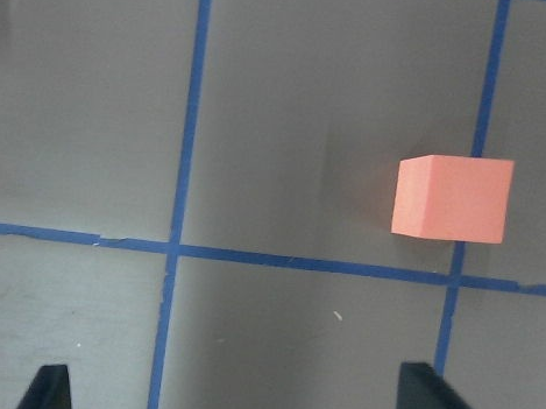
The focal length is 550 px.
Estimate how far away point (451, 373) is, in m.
0.471
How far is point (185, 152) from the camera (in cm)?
45.7
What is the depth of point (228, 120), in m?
0.454
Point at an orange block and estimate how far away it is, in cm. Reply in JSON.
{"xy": [452, 197], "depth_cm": 39.8}
